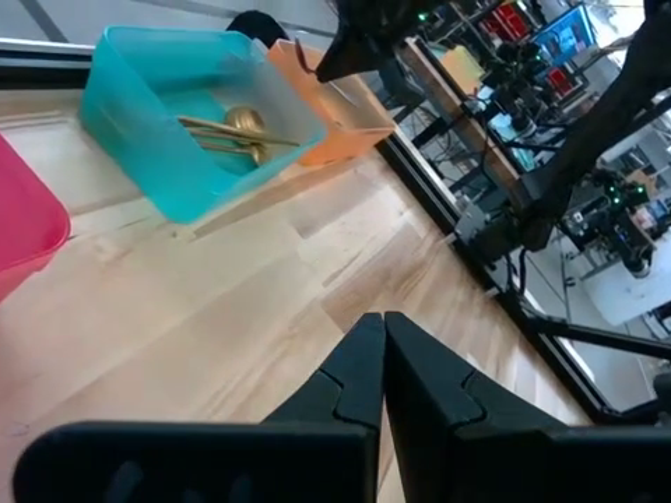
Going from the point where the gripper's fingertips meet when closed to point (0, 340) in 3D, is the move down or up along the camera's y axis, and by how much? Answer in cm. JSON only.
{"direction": "down", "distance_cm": 2.0}

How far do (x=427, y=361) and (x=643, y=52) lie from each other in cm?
60.3

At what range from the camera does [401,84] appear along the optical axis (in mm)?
459

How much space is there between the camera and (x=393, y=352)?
0.084 m

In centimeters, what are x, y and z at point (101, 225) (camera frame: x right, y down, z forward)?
(-14.4, -1.6, 28.1)

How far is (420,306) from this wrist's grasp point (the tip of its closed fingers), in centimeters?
42.2

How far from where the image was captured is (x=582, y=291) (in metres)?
5.019

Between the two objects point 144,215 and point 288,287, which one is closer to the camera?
point 144,215

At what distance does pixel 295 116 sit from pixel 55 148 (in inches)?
8.68

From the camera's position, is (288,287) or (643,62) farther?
(643,62)

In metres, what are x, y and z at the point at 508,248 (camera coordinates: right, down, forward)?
(0.269, -0.005, 0.697)

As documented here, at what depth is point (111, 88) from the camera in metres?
0.290

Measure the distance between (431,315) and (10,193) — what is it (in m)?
0.427

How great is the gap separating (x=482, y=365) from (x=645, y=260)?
4.348ft

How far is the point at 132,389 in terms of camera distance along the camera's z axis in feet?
0.779

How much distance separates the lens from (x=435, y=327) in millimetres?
519

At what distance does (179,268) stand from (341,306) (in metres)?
0.158

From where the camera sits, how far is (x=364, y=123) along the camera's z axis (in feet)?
2.121

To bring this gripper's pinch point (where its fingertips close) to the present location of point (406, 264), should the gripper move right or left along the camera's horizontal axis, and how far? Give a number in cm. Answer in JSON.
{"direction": "right", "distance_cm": 7.5}

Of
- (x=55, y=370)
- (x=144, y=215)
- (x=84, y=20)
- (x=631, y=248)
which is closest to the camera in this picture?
(x=55, y=370)

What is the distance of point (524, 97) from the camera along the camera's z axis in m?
1.649

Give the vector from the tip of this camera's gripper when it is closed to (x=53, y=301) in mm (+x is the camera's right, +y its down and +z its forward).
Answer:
(-157, 5, 125)

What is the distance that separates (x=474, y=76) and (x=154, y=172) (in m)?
2.028

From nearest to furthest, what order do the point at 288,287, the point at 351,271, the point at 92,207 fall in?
the point at 92,207 < the point at 288,287 < the point at 351,271

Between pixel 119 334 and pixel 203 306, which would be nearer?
pixel 119 334

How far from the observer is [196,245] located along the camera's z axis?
12.94 inches

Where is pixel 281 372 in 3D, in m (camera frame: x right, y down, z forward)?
(-0.037, 0.084, 0.317)
